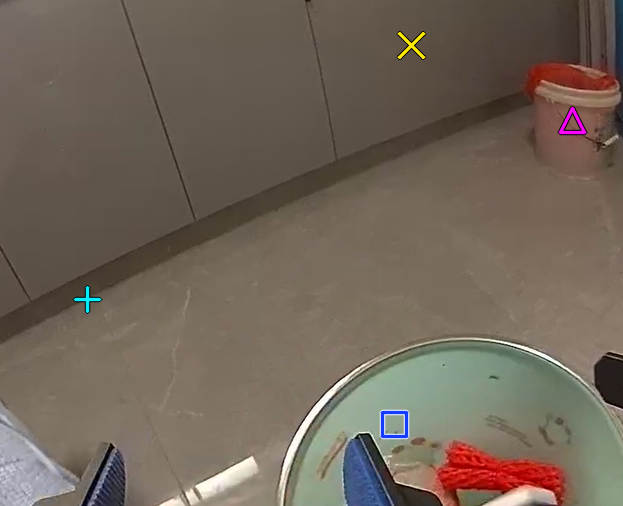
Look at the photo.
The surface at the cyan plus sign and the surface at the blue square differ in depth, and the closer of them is the surface at the blue square.
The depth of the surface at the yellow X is 1.31 m.
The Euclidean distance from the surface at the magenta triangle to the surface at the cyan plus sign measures 1.28 m.
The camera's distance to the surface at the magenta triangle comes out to 1.18 m.
